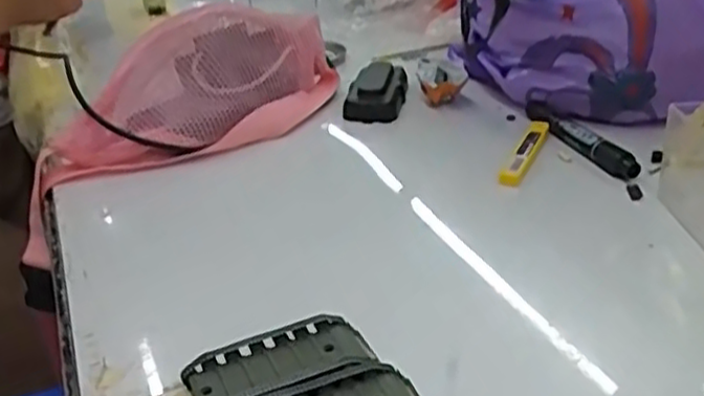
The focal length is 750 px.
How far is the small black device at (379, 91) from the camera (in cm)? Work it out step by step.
Opposite edges: (344, 99), (405, 99)
Physical size parallel to the image plane ≈ 5.8 cm
Size in the image = 405 − 344 = 61 px
Distance = focal length × physical size / size in the image = 750 × 5.8 / 61 = 71.3 cm
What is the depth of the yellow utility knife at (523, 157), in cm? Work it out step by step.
Opposite edges: (545, 122), (504, 185)
Physical size parallel to the image plane ≈ 6.1 cm
Size in the image = √((545 − 504)² + (185 − 122)²) = 75 px
Distance = focal length × physical size / size in the image = 750 × 6.1 / 75 = 61.0 cm
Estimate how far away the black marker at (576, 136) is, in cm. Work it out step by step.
Opposite edges: (525, 107), (639, 174)
Physical size parallel to the image plane ≈ 10.8 cm
Size in the image = √((639 − 525)² + (174 − 107)²) = 132 px
Distance = focal length × physical size / size in the image = 750 × 10.8 / 132 = 61.4 cm
